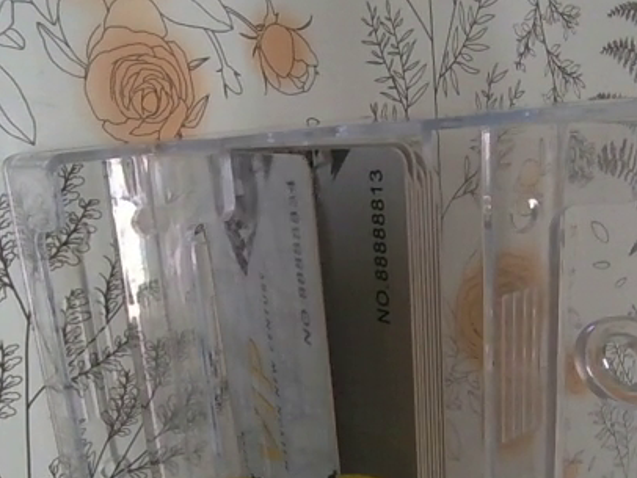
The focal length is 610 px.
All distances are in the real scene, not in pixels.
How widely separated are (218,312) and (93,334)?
3.2cm

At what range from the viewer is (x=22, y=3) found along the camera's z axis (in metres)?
0.130

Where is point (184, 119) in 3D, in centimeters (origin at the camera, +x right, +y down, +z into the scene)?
(-3.3, -2.9, 15.1)

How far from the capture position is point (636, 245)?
256 mm

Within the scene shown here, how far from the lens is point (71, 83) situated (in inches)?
5.38

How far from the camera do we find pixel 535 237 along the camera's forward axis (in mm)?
223

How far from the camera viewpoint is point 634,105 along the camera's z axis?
0.786 feet

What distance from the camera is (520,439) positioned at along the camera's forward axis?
0.768 feet

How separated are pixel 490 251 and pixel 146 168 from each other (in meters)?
0.121

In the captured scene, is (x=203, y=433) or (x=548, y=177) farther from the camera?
(x=548, y=177)

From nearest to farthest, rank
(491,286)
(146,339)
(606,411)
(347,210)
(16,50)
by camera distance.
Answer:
(347,210), (16,50), (146,339), (491,286), (606,411)

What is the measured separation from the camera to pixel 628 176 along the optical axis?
0.808 feet

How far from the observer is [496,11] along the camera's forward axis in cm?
19.9

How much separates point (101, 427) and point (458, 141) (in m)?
0.135

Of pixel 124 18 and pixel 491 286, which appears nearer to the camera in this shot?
pixel 124 18

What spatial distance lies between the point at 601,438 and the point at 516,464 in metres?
0.053

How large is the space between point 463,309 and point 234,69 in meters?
0.111

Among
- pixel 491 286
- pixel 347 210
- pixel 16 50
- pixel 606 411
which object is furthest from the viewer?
pixel 606 411

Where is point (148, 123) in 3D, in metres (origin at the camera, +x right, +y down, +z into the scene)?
(-0.041, -0.028, 0.147)

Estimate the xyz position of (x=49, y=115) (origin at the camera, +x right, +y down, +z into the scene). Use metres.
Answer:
(-0.060, -0.028, 0.135)

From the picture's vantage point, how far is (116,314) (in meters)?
0.148
